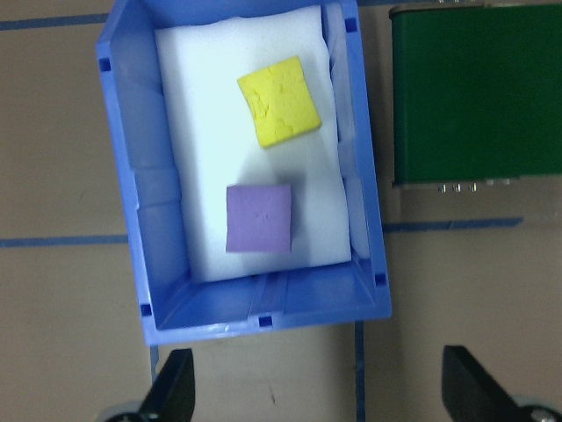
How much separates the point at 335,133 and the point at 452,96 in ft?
0.367

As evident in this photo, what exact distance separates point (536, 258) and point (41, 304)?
574mm

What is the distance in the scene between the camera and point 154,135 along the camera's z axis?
37.8 cm

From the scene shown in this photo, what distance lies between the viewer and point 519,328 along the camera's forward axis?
1.517 feet

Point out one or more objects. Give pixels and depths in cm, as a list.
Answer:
- yellow block (278,100): 36.3 cm
- purple block (259,217): 36.5 cm

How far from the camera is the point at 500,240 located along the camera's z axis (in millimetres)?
452

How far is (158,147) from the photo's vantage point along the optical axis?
0.384 meters

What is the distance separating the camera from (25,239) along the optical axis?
0.475 metres

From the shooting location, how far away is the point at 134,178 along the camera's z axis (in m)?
0.328

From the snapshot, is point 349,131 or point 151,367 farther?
point 151,367

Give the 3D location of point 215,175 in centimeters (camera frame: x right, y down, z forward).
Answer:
(-7.1, -3.7, 41.8)

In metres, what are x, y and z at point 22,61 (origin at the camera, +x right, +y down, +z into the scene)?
(-0.293, -0.168, 0.452)

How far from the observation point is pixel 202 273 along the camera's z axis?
42.9 cm

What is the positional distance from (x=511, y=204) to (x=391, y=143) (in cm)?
14.9

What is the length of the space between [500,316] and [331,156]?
0.879 ft

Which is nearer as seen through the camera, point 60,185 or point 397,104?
point 397,104

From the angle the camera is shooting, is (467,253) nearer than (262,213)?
No

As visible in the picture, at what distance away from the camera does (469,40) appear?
1.184ft
